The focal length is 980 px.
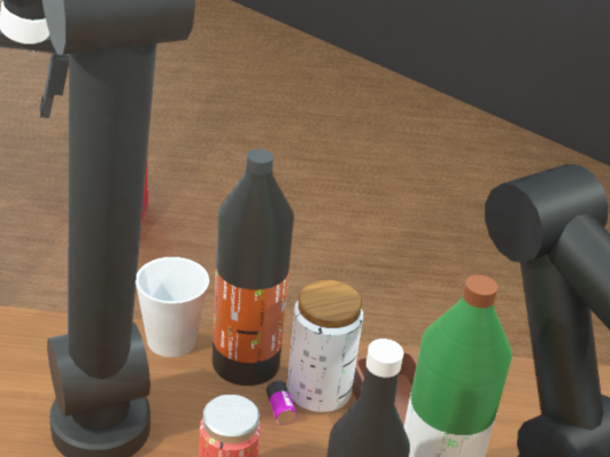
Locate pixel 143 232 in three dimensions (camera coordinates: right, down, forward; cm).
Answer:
(-48.9, 1.2, 295.5)

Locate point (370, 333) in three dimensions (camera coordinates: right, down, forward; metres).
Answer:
(0.176, 0.283, 2.671)

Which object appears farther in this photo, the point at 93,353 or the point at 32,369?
the point at 32,369

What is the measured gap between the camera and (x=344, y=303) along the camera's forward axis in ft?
3.76

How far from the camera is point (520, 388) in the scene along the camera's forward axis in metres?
1.28

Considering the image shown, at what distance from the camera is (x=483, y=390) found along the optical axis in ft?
3.14

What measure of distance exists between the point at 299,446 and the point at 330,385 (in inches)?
3.15

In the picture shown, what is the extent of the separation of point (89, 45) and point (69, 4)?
40 mm

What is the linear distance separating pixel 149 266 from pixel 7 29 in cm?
37.0

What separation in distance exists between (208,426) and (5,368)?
1.132 feet

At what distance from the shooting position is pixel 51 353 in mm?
1080

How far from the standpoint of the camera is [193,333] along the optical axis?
4.120 feet

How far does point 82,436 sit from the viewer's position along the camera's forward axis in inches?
43.18

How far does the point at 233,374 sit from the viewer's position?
48.30 inches

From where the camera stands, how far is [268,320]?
3.875 feet
